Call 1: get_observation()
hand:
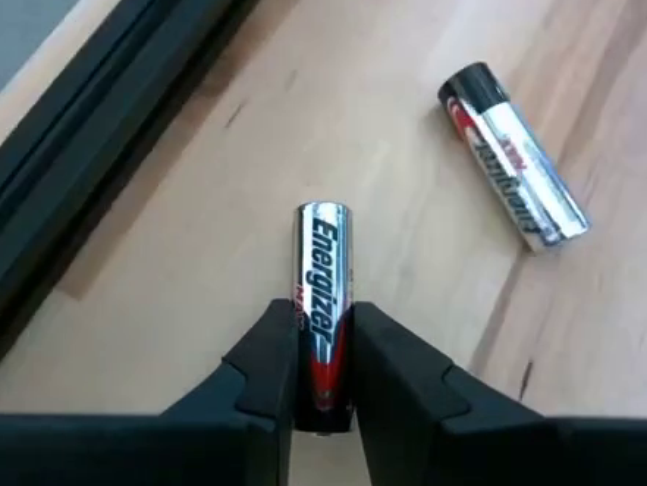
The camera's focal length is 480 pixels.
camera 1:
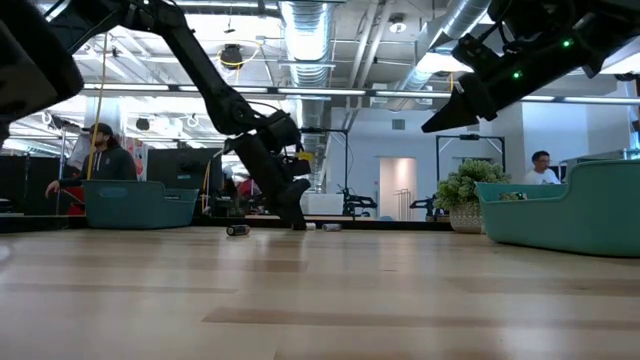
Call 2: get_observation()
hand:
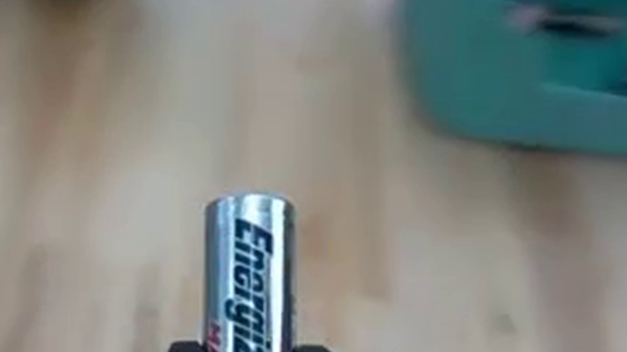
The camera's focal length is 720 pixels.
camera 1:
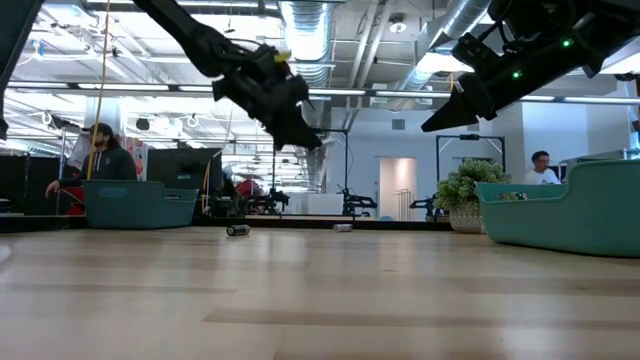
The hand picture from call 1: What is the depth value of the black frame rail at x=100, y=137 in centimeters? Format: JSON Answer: {"estimate_cm": 10.1}
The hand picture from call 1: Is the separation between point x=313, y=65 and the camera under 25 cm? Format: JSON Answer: {"estimate": true}
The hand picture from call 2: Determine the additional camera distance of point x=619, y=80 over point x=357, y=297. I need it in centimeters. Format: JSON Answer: {"estimate_cm": 16.4}
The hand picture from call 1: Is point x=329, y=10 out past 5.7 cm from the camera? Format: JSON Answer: {"estimate": true}
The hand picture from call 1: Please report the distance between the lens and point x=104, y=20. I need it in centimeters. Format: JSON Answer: {"estimate_cm": 10.8}
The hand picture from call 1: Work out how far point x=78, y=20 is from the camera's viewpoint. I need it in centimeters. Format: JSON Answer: {"estimate_cm": 10.9}
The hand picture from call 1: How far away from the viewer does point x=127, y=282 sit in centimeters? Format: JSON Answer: {"estimate_cm": 10.3}
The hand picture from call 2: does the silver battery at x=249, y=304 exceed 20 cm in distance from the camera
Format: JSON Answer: {"estimate": false}
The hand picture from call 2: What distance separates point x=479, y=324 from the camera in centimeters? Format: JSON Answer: {"estimate_cm": 32.6}
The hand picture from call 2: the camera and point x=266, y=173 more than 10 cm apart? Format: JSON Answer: {"estimate": true}
